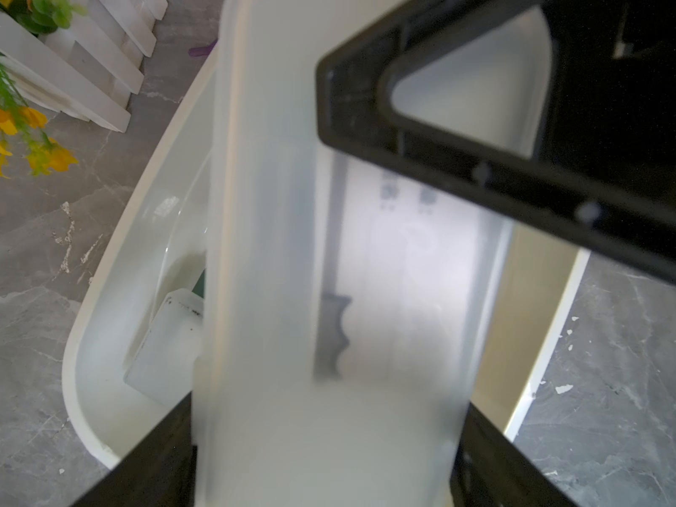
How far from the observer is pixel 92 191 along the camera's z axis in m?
0.25

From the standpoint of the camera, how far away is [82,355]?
173mm

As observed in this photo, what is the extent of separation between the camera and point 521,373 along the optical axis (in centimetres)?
19.8

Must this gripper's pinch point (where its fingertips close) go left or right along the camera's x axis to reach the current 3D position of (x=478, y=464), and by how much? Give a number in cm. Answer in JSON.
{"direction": "right", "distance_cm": 4.0}

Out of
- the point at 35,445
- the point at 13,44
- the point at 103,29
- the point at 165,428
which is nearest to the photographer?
the point at 165,428

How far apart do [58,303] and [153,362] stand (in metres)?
0.13

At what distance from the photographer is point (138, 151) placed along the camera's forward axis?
0.25 meters

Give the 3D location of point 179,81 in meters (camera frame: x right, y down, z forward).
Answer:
(-0.152, -0.154, 0.257)

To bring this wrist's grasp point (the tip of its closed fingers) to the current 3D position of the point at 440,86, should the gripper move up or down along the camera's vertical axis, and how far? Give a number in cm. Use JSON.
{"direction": "up", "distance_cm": 7.9}

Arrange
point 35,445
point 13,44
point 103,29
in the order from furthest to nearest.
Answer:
point 35,445 > point 103,29 > point 13,44

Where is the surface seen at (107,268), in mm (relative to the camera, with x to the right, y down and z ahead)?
(-149, 9, 172)

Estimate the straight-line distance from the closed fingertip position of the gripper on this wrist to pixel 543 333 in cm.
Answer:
17.2

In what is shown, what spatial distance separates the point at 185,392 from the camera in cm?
20.1

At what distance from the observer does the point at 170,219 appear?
0.21 metres

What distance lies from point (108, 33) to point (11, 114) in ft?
0.32

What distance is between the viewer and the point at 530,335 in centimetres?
20.5

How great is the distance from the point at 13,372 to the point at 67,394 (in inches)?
5.59

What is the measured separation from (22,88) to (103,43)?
64mm

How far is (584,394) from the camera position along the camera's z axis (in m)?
0.28

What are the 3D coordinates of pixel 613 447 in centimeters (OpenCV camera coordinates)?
(25.2, 16.7, 28.3)

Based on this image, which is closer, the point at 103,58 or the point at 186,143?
the point at 186,143

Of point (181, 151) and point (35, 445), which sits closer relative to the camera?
point (181, 151)

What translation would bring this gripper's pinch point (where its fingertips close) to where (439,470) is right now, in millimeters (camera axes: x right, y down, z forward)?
(33, 5, -18)

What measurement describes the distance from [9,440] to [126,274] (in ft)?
0.69

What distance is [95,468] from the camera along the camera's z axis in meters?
0.24

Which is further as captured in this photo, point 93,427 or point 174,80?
point 174,80

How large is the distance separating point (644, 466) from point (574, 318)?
0.14m
